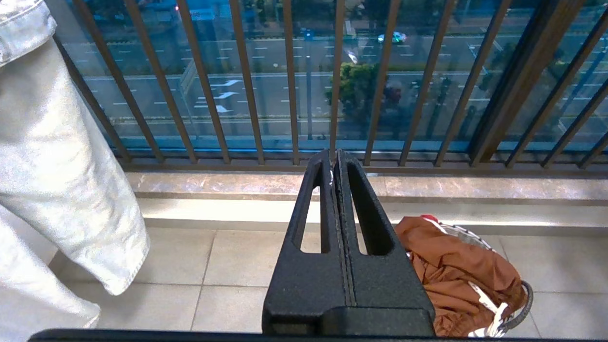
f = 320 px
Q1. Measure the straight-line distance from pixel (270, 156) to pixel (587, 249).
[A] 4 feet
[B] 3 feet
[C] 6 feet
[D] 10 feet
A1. [A] 4 feet

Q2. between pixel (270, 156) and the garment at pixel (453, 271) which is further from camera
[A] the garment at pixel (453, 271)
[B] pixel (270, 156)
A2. [B] pixel (270, 156)

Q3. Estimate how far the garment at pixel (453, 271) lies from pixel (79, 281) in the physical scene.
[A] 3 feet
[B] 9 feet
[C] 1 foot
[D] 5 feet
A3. [D] 5 feet

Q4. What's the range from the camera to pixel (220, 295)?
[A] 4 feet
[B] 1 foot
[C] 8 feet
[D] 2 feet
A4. [A] 4 feet

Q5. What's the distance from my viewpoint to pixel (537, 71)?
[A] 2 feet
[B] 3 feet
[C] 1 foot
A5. [B] 3 feet

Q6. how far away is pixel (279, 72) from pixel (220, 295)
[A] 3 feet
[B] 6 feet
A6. [A] 3 feet

